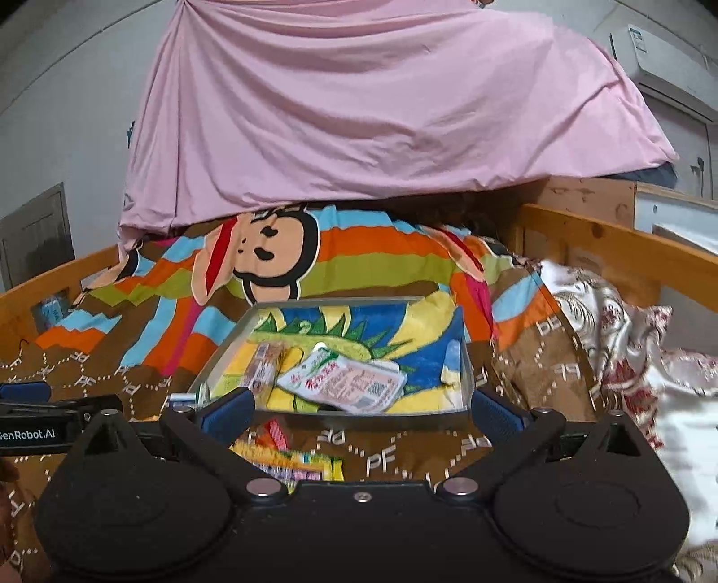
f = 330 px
distance from camera to pixel (636, 174) (centimetres): 49.9
pixel (263, 108) camera depth (centimetres): 78.1
closer to viewer pixel (584, 372) vs pixel (521, 354): pixel (584, 372)
